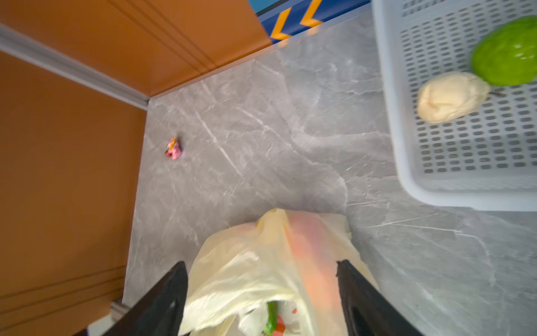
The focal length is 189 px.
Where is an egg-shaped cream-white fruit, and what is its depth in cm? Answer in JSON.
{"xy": [453, 96], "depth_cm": 25.1}
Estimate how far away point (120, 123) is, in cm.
73.4
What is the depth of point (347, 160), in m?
0.368
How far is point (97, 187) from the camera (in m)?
0.656
